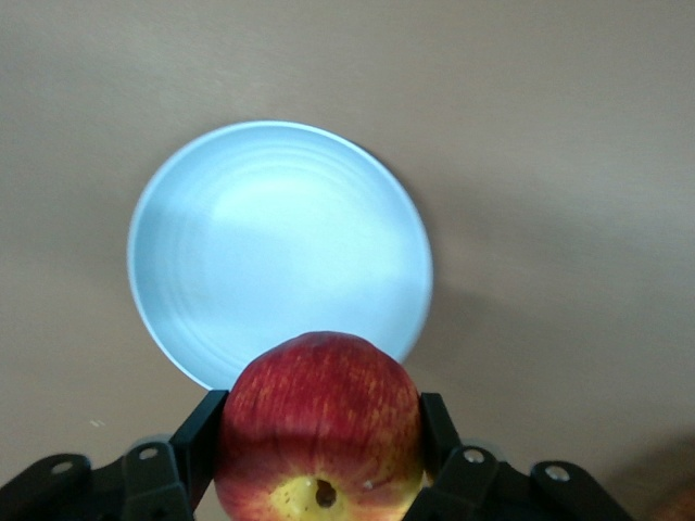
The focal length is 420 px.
What is the depth value of the spot at x=142, y=163, in inches?
Answer: The spot at x=142, y=163 sits about 11.2 inches away.
What's the distance to the spot at x=179, y=292 from the camera position, in inches?
Answer: 11.8 inches.
Work out how far the spot at x=318, y=478 is from the camera's viewpoint. [inches]
Answer: It's roughly 4.7 inches from the lens.
Could you check if the spot at x=155, y=182 is closer to the camera than 20 inches? Return a boolean.
Answer: true
Need depth of the spot at x=330, y=189 from the camera. [inches]
Answer: The camera is 10.9 inches from the spot at x=330, y=189.
Can you measure the spot at x=318, y=478 to the spot at x=330, y=189, in inches?
Answer: Just about 7.6 inches.
